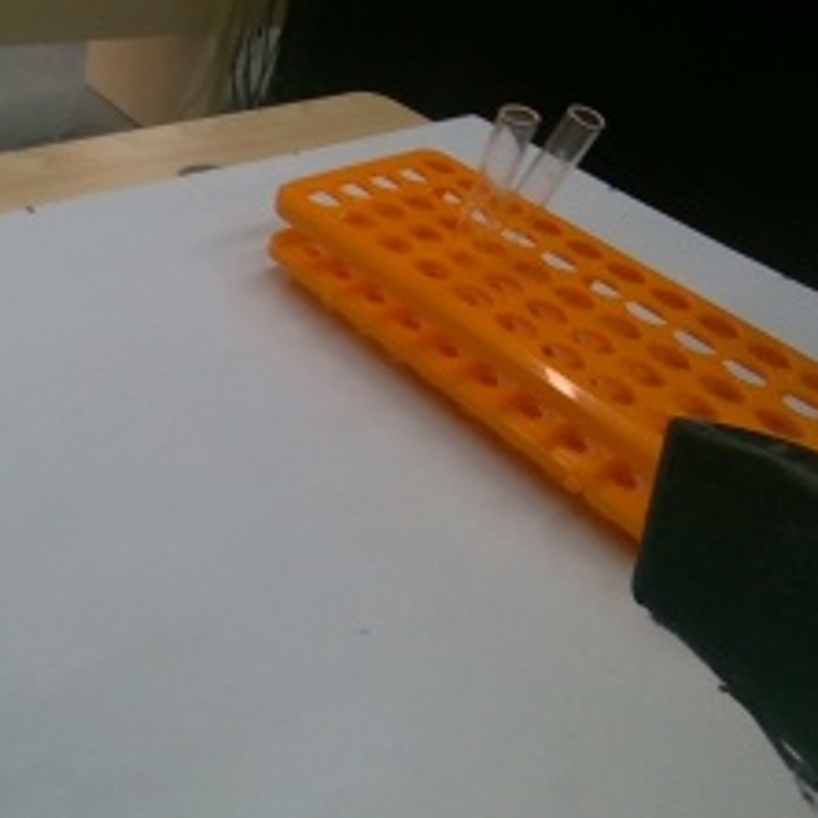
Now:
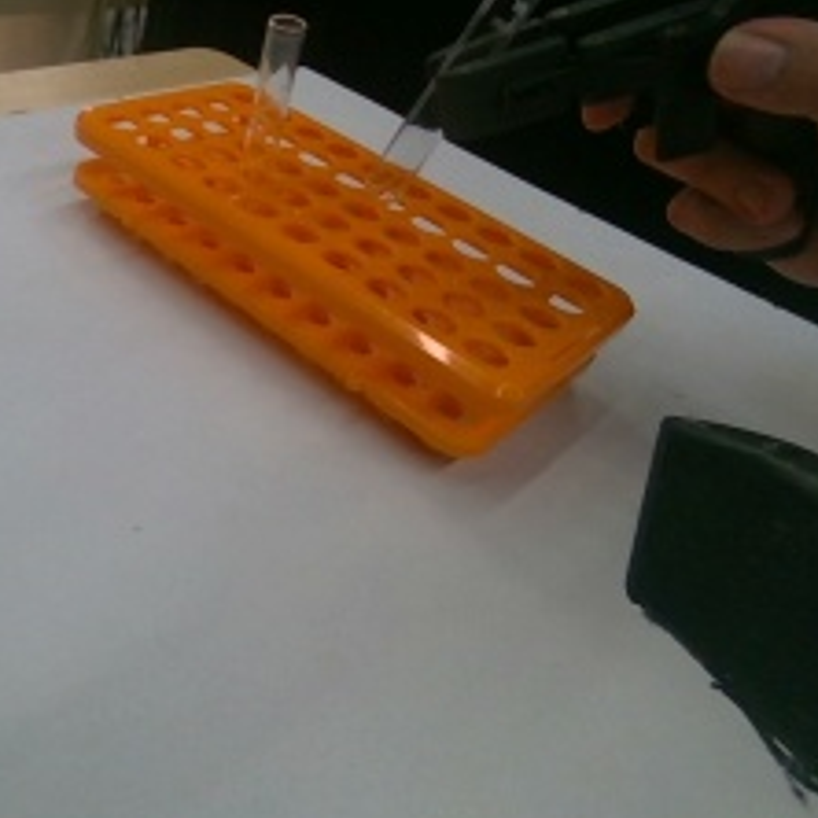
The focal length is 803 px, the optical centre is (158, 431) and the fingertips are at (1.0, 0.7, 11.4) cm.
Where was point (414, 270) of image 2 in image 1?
[636, 365]
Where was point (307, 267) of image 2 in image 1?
[517, 354]
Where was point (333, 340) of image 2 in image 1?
[546, 434]
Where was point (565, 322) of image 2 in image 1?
[809, 429]
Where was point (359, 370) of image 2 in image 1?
[576, 468]
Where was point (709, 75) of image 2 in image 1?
out of view
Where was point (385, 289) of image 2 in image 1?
[604, 384]
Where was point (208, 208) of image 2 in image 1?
[412, 288]
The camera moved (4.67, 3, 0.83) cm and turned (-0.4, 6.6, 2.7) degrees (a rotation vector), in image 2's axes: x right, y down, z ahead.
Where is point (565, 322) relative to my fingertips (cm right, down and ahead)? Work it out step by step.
In image 1: (809, 429)
Lens distortion: small
Corrected for the turn = (809, 429) rotated by (0.4, -6.6, -2.7) degrees = (667, 398)
Parallax in x = 667 - 565 = 102 px
Pixels from centre = 667 - 158 = 509 px
Depth = (focal length · move right - pixels from centre · move ahead) / parallax = (803 · 4.67 - 509 · 0.83) / 102 = (3750.01 - 422.47) / 102 = 3327.54 / 102 = 32.6 cm
Right of the camera ≈ 16.7 cm
Down from the camera ≈ -4.5 cm
Offset = (right, down, depth) - fingertips = (16.7, -4.5, 32.6) - (1.0, 0.7, 11.4) = (15.7, -5.2, 21.2) cm
Between the fingers? no
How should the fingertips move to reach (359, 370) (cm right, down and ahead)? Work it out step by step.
In image 1: (576, 468)
Lens distortion: small
Corrected for the turn = (576, 468) rotated by (0.4, -6.6, -2.7) degrees = (466, 444)
Parallax in x = 466 - 359 = 107 px
Pixels from centre = 466 - 158 = 308 px
Depth = (focal length · move right - pixels from centre · move ahead) / parallax = (803 · 4.67 - 308 · 0.83) / 107 = (3750.01 - 255.64) / 107 = 3494.37 / 107 = 32.7 cm
Right of the camera = (x - centre x) · depth / focal length = (359 - 158) · 32.7 / 803 = 8.2 cm
Down from the camera = (y - centre y) · depth / focal length = (370 - 431) · 32.7 / 803 = -2.5 cm
Offset = (right, down, depth) - fingertips = (8.2, -2.5, 32.7) - (1.0, 0.7, 11.4) = (7.2, -3.2, 21.3) cm
Between the fingers? no
